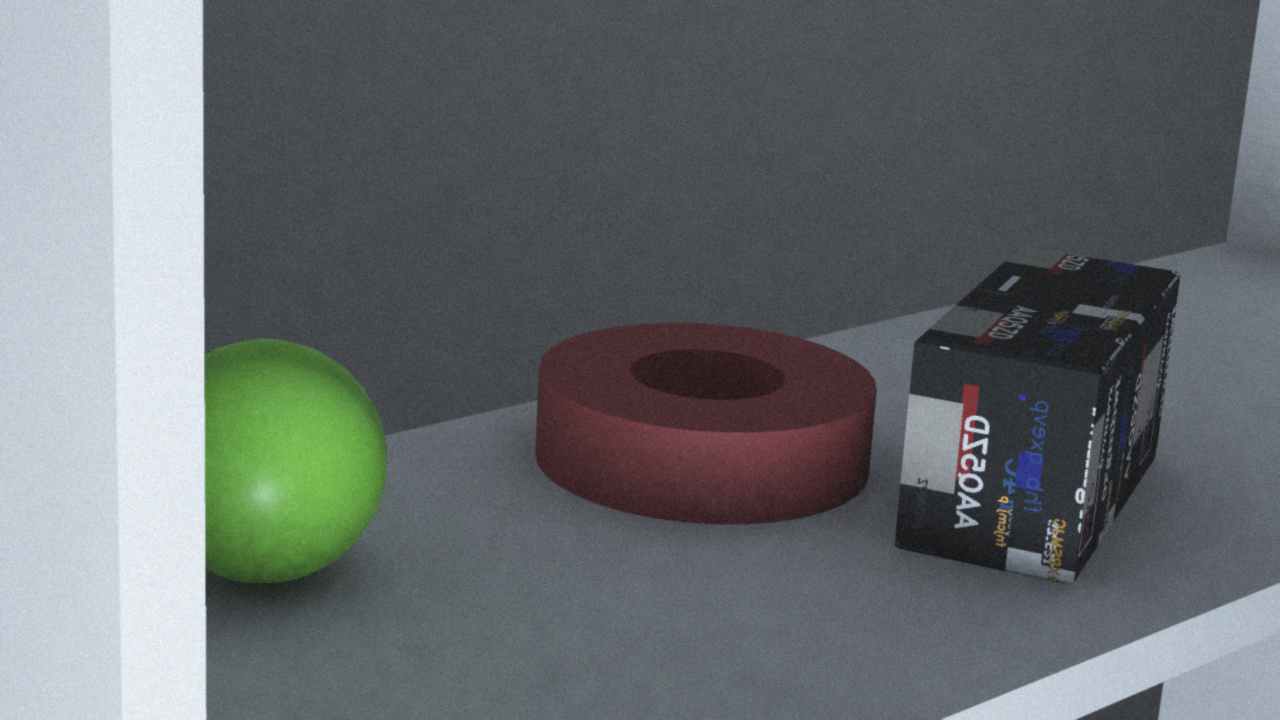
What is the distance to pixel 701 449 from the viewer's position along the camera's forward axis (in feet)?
1.427

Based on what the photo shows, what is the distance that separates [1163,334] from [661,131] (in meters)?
2.709

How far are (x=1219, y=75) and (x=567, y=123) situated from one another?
93.3cm

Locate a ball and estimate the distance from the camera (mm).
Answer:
(286, 461), 379 mm

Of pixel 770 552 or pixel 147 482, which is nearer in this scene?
pixel 147 482

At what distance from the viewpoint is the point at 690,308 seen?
10.519ft

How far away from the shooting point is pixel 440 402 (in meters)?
3.462

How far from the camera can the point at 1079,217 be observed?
2894mm

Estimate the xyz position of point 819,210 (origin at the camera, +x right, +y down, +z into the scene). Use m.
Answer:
(0.243, -0.202, 3.069)

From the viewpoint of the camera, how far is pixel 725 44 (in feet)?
10.089

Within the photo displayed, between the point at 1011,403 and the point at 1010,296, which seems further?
the point at 1010,296

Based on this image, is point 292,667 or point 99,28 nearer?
point 99,28

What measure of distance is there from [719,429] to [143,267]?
204mm

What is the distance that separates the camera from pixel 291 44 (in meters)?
3.428

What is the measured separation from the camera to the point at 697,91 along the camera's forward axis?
311.4cm

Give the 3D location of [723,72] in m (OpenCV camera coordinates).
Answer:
(0.114, -0.391, 3.087)

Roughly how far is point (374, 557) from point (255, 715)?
6.5cm

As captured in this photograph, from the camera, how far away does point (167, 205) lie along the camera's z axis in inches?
9.60

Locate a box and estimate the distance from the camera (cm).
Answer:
(1035, 412), 41.4 cm
